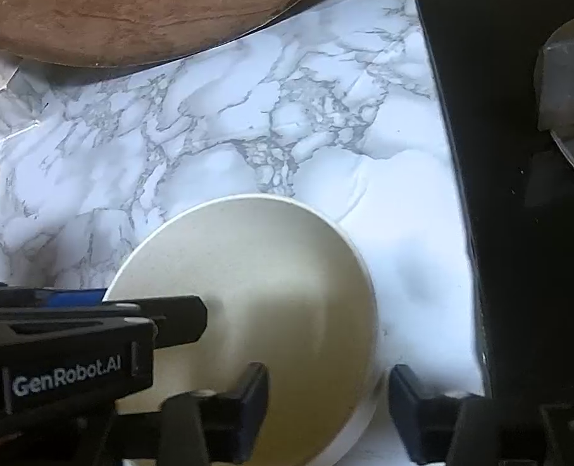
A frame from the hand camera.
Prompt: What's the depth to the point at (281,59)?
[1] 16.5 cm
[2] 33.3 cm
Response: [2]

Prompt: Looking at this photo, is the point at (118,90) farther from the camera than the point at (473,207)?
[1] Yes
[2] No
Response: [1]

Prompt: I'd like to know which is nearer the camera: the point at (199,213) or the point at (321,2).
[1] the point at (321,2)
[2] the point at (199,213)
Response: [2]

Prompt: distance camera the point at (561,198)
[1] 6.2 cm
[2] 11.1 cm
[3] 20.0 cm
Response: [3]

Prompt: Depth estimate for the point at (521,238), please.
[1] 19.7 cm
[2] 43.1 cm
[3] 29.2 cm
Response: [1]

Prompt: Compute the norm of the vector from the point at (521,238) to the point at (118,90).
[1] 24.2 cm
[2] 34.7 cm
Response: [2]

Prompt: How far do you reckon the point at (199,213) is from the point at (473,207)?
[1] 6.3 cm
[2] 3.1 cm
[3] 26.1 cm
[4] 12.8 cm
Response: [4]

